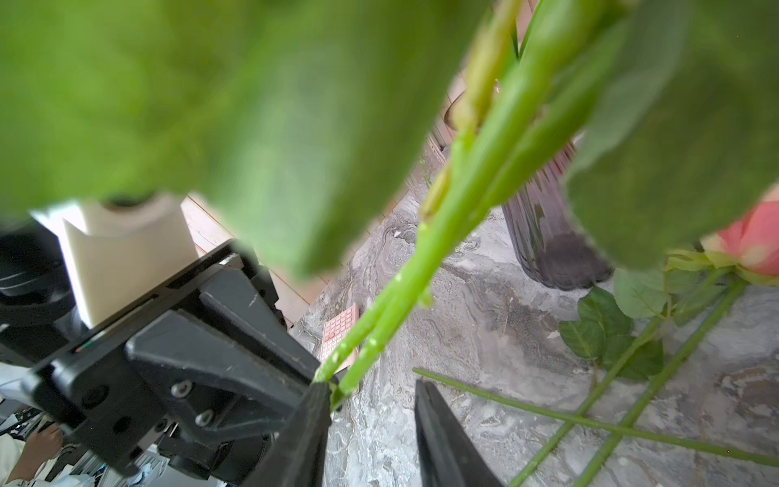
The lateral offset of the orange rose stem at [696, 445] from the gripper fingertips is 0.214 m right.
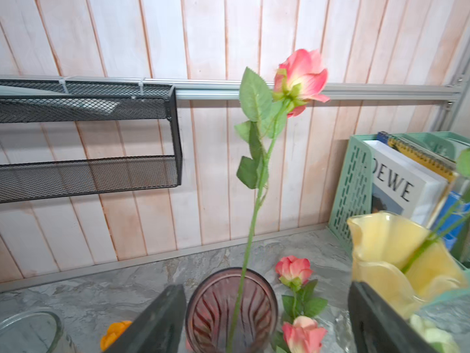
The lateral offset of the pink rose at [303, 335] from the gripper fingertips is 0.059 m right.
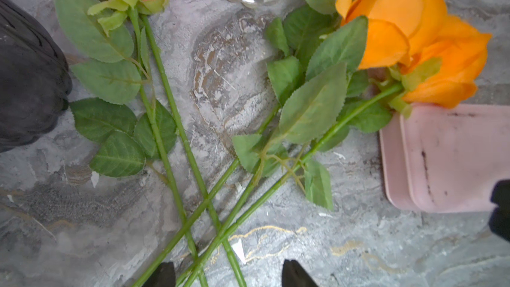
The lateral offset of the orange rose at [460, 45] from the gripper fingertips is 0.172 m right.
